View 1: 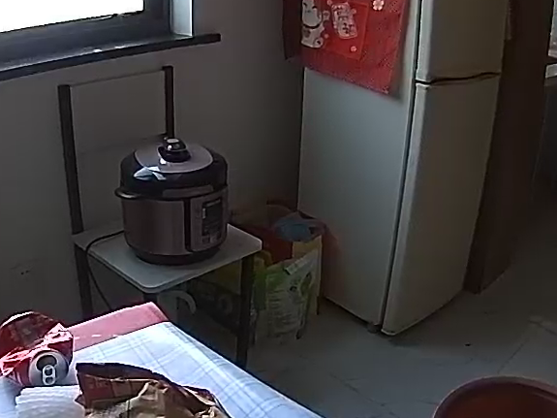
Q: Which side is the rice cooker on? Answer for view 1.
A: left
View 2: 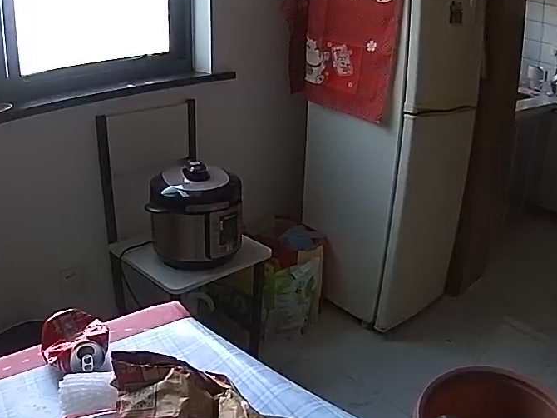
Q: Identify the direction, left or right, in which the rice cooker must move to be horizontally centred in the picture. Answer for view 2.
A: right
